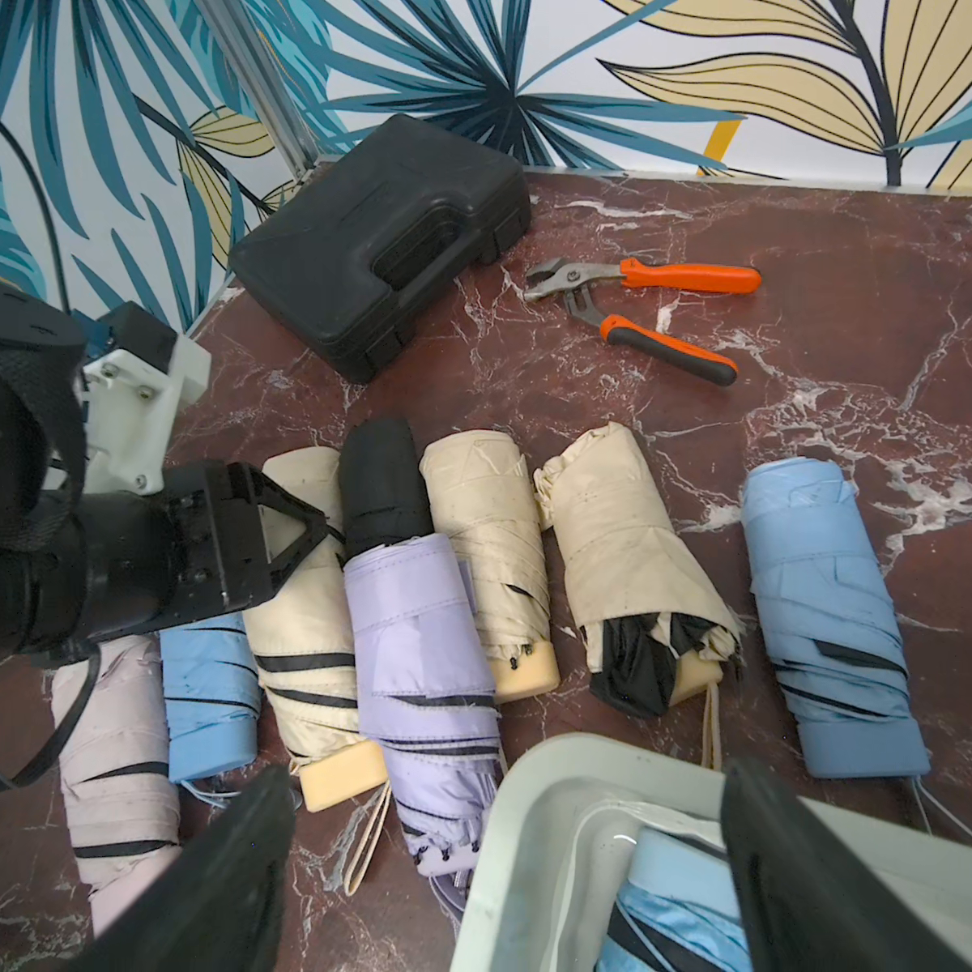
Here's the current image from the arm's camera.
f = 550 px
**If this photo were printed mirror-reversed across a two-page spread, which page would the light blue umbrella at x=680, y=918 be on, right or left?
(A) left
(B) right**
(A)

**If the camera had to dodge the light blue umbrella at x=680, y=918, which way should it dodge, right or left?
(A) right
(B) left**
(B)

